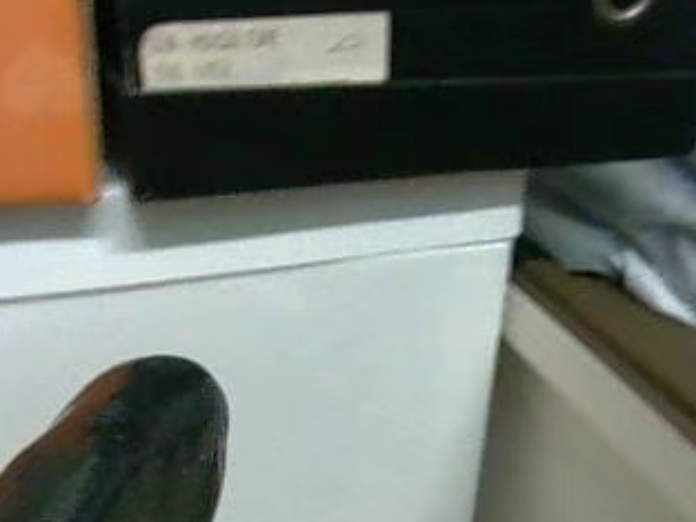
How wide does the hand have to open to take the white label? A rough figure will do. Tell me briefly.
The breadth of the white label is about 2 cm.
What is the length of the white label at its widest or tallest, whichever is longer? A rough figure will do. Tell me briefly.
The physical length of the white label comes to roughly 7 cm.
